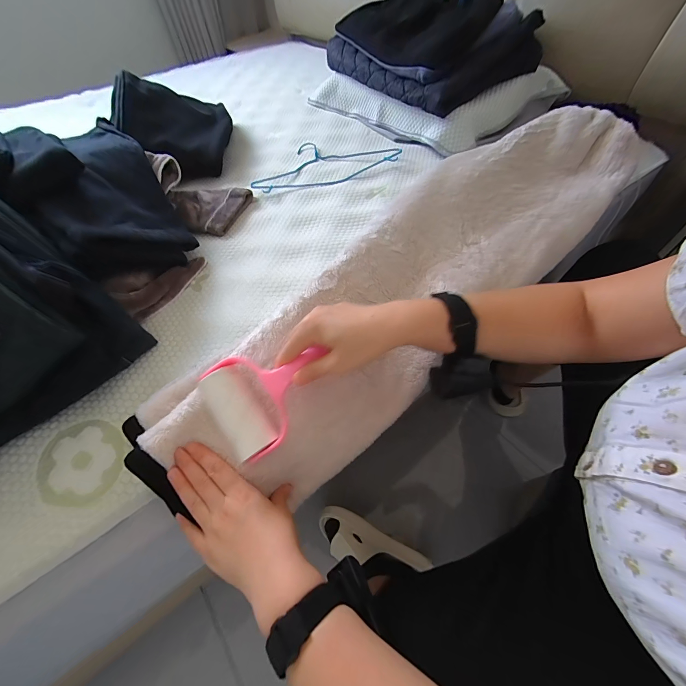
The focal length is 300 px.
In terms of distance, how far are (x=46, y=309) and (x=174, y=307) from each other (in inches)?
7.09

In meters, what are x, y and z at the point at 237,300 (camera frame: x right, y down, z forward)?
(-0.182, -0.073, 0.509)

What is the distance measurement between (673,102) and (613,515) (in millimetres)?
917

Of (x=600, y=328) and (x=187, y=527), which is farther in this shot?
(x=187, y=527)

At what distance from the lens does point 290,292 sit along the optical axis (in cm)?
51.2

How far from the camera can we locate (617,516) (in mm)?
219

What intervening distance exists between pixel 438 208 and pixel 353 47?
763mm

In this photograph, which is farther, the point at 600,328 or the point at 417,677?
the point at 600,328

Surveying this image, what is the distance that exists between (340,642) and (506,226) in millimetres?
552

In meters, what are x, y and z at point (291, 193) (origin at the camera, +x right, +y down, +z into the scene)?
(-0.126, -0.364, 0.719)

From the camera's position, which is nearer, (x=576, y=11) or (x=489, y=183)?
(x=489, y=183)

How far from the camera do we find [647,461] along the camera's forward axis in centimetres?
20.8

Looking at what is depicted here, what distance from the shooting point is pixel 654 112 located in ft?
2.14

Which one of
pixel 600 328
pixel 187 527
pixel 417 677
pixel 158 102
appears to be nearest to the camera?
pixel 417 677

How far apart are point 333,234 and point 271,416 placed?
40.2cm

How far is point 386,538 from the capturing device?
64.1 cm

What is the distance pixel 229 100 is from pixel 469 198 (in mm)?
1114

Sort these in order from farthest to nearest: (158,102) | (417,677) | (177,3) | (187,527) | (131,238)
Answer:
(177,3)
(158,102)
(131,238)
(187,527)
(417,677)

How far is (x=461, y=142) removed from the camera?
722 millimetres

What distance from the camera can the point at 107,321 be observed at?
0.40 meters

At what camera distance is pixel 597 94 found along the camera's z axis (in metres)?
0.76

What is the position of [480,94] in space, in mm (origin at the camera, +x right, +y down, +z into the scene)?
(322, -584, 695)

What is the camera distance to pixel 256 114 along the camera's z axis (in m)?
1.06
